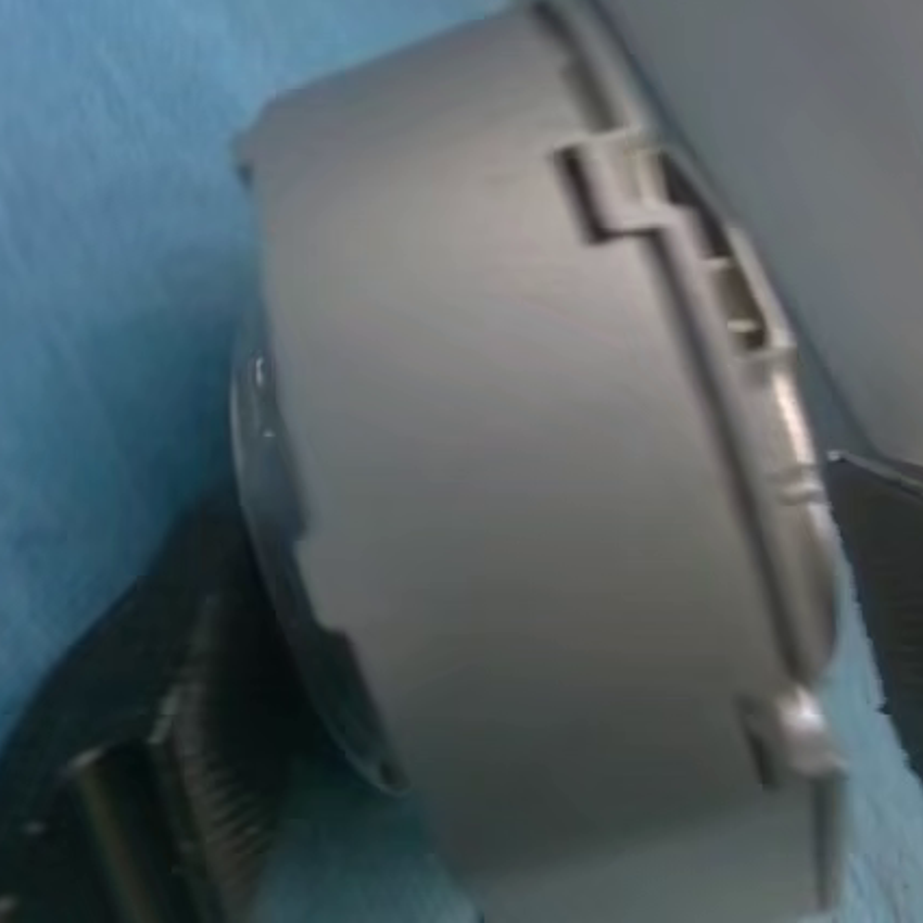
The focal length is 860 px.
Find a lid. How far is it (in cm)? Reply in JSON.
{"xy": [746, 446], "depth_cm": 6.6}
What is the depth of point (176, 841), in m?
0.07
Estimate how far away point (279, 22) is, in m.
0.21
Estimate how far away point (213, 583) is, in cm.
7.8
